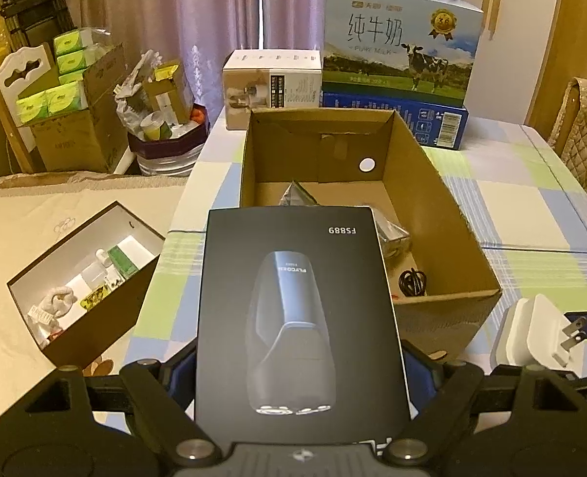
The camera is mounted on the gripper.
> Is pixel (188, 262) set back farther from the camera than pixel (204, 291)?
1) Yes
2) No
1
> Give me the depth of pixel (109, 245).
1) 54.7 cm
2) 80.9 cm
2
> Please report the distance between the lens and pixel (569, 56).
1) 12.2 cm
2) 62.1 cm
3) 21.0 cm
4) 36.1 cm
2
